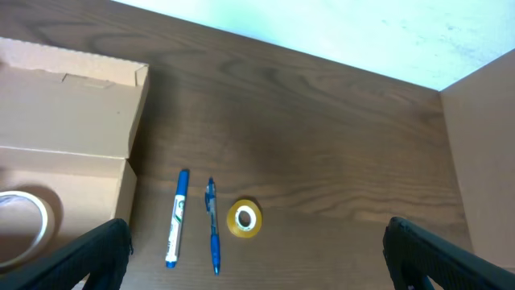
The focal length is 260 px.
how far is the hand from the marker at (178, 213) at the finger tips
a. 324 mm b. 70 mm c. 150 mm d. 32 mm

a. 324 mm

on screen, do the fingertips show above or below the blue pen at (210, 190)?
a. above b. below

b. below

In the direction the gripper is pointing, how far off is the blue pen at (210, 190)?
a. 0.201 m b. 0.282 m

b. 0.282 m

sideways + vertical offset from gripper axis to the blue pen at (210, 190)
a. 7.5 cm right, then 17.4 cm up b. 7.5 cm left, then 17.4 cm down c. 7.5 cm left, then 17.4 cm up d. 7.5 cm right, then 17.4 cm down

b. 7.5 cm left, then 17.4 cm down

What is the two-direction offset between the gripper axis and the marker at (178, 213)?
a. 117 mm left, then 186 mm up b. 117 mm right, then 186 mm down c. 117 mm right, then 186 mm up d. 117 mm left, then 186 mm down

d. 117 mm left, then 186 mm down

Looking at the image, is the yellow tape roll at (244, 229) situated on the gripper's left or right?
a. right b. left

b. left

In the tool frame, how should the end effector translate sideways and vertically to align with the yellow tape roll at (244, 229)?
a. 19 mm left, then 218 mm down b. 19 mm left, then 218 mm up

a. 19 mm left, then 218 mm down

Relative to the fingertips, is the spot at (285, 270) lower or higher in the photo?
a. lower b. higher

a. lower

